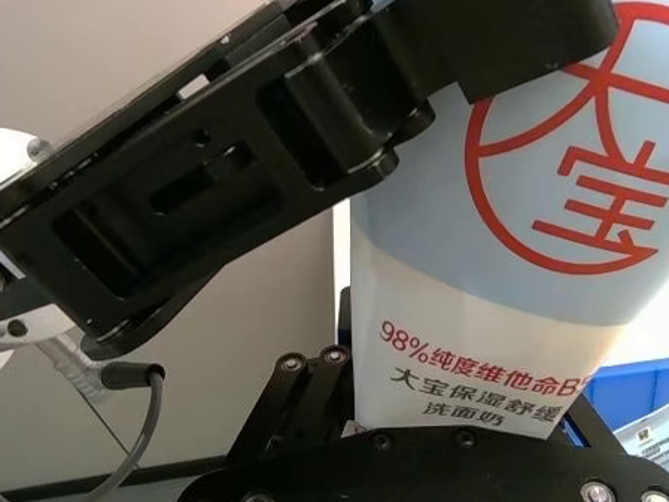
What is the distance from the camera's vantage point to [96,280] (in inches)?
3.22

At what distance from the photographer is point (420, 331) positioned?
10.8cm

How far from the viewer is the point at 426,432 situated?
0.12 m

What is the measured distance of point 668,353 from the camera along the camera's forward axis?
0.49 m

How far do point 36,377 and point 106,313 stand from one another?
48.34 inches

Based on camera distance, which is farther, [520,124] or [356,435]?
[356,435]

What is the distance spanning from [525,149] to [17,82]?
2.799 ft

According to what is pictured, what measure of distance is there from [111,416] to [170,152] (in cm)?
130.2

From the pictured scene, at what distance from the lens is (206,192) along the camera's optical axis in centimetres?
7.6

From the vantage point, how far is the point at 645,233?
0.239ft

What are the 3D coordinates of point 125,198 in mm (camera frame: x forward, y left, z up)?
(78, 27, 7)

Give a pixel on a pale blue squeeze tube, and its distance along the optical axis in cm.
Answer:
[550, 175], 7.6 cm

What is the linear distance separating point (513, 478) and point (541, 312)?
35mm

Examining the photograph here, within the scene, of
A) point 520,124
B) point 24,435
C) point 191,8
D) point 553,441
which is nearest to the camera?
point 520,124

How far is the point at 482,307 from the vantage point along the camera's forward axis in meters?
0.10

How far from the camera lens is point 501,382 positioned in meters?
0.11

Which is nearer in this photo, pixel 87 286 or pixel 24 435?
pixel 87 286

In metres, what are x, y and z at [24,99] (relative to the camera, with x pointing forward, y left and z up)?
(0.796, 0.402, 0.199)
